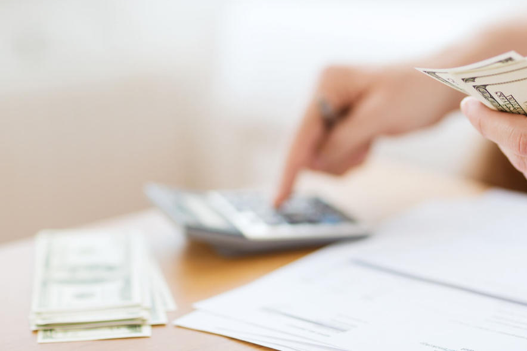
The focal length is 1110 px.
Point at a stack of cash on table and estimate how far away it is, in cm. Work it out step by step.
Position in the image: (95, 286)
Edge pixels: (34, 280), (171, 295)
Size in pixels = sqrt((171 - 34)**2 + (295 - 280)**2) = 138 px
Actual size ~ 8.8 cm
Distance from the camera = focal length * actual size / size in pixels = 1110 * 8.8 / 138 = 70.8 cm
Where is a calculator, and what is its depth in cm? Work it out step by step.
Position in the image: (253, 219)
Edge pixels: (149, 198), (366, 232)
Size in pixels = sqrt((366 - 149)**2 + (232 - 198)**2) = 220 px
Actual size ~ 16.0 cm
Distance from the camera = focal length * actual size / size in pixels = 1110 * 16.0 / 220 = 80.7 cm
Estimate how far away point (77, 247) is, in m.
0.780
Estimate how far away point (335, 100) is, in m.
0.876
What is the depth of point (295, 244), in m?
0.790
